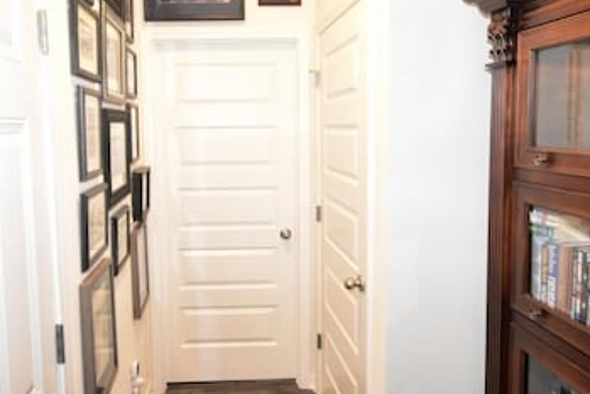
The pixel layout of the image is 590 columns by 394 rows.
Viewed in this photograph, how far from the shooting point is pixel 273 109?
270cm

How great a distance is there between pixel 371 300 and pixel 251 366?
1.45 metres

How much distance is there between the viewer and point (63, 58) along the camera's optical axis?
3.70ft

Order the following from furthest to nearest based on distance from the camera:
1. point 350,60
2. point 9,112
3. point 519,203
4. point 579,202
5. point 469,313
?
point 350,60, point 469,313, point 519,203, point 579,202, point 9,112

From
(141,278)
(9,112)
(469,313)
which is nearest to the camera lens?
(9,112)

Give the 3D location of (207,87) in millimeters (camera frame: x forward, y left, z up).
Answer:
(2632, 516, 639)

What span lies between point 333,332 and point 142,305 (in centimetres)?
99

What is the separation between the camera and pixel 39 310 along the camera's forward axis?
1003 mm

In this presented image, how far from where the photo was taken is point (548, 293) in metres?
1.31

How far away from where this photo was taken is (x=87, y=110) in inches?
53.5

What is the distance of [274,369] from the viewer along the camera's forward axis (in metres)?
2.95

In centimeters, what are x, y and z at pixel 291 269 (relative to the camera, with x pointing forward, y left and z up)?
(285, 4, -43)

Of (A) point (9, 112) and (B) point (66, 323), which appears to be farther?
(B) point (66, 323)

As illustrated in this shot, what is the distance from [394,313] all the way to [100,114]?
1.21 m

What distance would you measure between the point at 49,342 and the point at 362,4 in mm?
1517

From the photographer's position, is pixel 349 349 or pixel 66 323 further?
pixel 349 349

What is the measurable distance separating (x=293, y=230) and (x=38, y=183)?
1905 mm

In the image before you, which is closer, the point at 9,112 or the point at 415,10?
the point at 9,112

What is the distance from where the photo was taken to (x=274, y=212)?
280 cm

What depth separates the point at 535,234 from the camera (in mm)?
1364

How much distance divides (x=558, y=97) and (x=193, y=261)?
208 cm

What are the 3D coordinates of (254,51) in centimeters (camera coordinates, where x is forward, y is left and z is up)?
(264, 24, 84)

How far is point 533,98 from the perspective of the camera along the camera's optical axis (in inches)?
51.7
